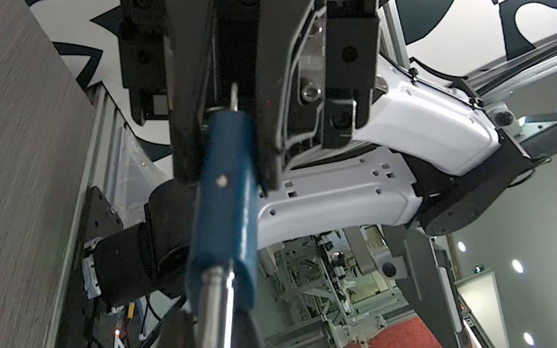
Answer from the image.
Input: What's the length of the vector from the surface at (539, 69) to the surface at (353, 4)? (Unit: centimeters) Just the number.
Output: 75.4
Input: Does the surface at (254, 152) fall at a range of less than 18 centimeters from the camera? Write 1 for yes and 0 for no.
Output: 1
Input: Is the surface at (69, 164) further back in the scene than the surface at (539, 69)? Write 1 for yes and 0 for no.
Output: 0
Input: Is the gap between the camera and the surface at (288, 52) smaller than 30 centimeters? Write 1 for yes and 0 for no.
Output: 1
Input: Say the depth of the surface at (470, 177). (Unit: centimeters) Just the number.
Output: 44.7
